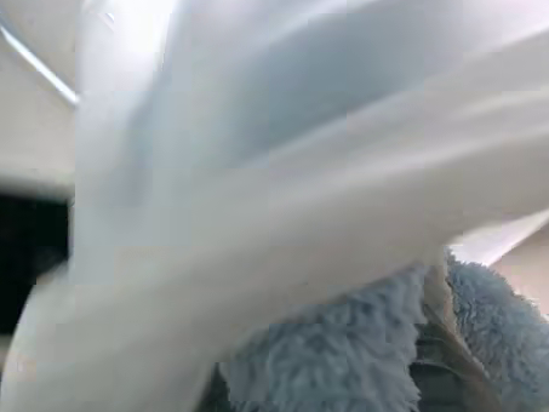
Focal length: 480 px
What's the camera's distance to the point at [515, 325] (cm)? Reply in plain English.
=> Close to 9.6 cm.
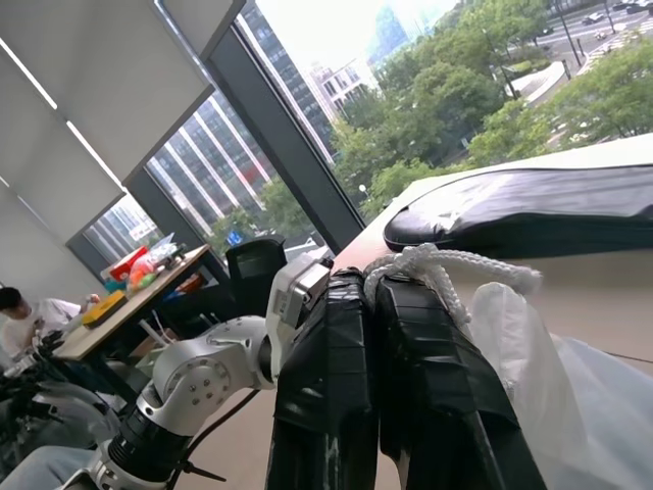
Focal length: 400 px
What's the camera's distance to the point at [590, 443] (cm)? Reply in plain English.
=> Close to 25.8 cm.
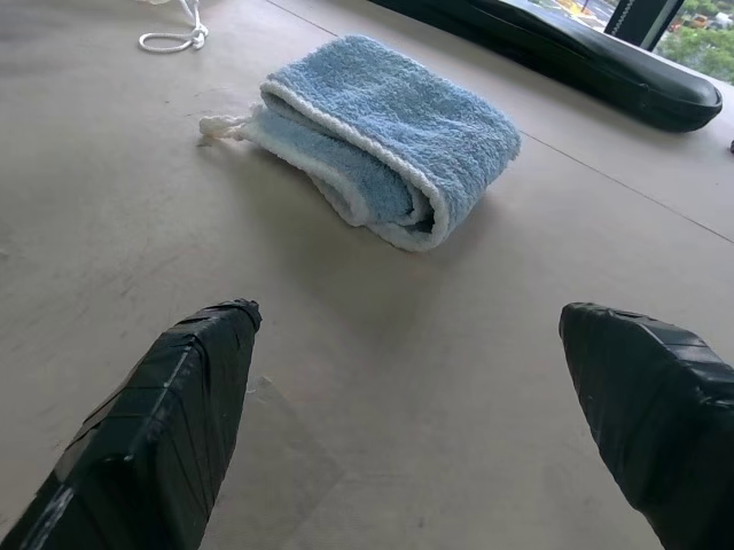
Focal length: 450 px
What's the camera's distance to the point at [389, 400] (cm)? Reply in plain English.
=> Close to 15.1 cm.
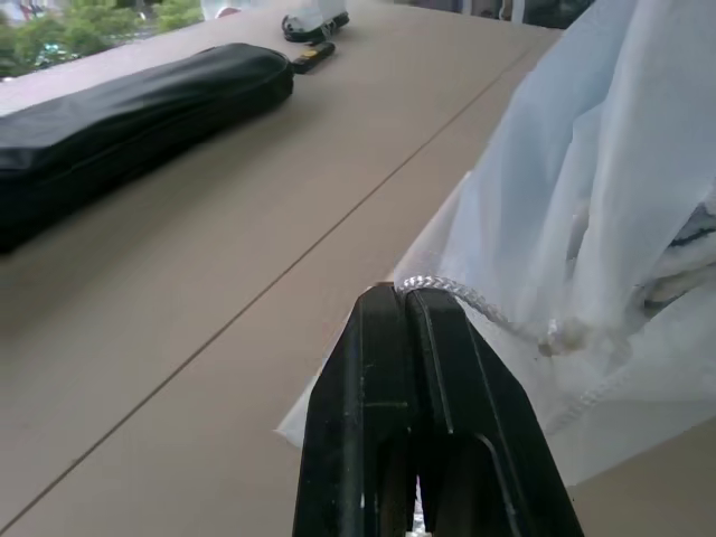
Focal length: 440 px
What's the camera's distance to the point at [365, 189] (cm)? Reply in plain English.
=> Close to 28.1 cm.
